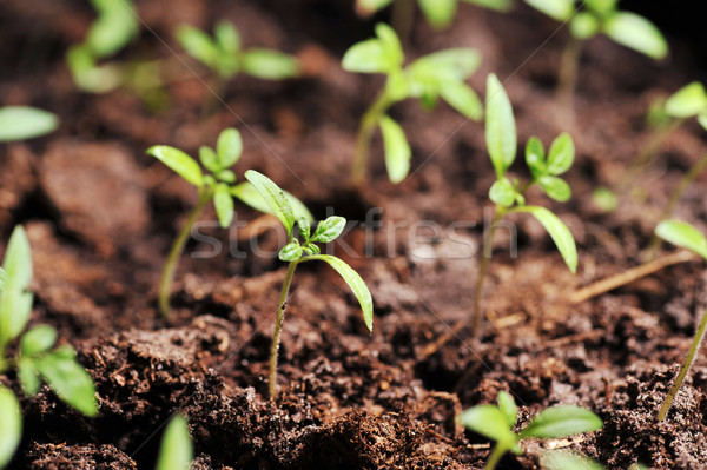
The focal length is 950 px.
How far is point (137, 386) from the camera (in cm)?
23.2
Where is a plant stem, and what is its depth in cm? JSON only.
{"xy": [278, 330], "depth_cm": 22.4}
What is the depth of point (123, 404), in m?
0.232
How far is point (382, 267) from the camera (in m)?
0.279
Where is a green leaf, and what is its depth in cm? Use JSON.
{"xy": [500, 126], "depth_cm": 24.5}
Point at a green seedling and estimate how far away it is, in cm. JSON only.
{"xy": [517, 190], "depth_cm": 23.8}
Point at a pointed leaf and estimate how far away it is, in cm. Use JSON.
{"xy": [178, 163], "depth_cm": 23.7}
